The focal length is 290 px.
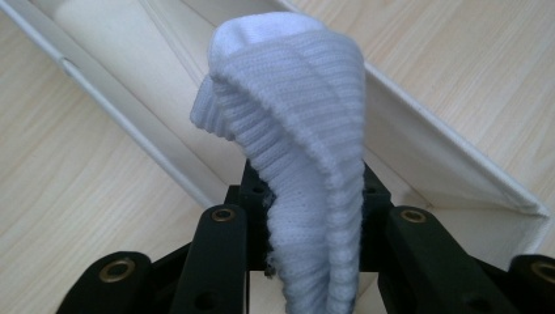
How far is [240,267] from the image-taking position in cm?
5.7

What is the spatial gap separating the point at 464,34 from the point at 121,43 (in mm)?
311

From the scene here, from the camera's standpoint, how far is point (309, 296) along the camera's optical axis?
7.7 centimetres

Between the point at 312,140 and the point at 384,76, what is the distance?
0.289 feet

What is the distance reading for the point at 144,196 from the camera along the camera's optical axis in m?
0.240

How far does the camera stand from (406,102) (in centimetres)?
13.7

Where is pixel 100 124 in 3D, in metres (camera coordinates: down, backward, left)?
(-0.029, -0.253, 0.159)

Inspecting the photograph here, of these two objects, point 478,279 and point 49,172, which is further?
point 49,172

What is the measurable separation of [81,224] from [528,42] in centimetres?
41.8

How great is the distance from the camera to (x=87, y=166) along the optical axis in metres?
0.247

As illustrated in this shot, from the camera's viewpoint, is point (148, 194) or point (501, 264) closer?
point (501, 264)

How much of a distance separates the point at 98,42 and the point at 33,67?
70 mm

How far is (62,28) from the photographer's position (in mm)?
265

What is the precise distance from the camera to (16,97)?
26.2cm

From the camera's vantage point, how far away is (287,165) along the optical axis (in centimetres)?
8.1

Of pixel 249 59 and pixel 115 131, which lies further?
pixel 115 131

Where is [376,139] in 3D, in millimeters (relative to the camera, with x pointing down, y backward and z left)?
(-13, -199, -69)

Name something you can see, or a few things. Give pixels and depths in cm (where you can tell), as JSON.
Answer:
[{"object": "white ribbed sock", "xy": [295, 151]}, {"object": "long white bin", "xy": [458, 170], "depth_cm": 14.7}]
